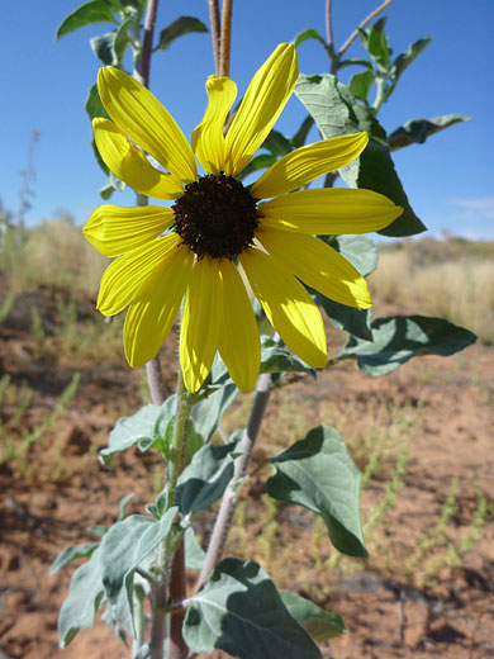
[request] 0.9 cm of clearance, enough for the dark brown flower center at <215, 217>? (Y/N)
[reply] N
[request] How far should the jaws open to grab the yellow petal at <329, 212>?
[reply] 1.1 cm
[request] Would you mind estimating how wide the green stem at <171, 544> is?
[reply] 0.5 cm
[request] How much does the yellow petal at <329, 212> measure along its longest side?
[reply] 3.4 cm
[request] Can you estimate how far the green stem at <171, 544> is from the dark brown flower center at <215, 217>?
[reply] 10.2 cm
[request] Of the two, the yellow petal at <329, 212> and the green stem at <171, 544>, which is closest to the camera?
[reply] the yellow petal
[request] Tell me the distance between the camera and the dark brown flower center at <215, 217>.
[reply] 15.1 cm
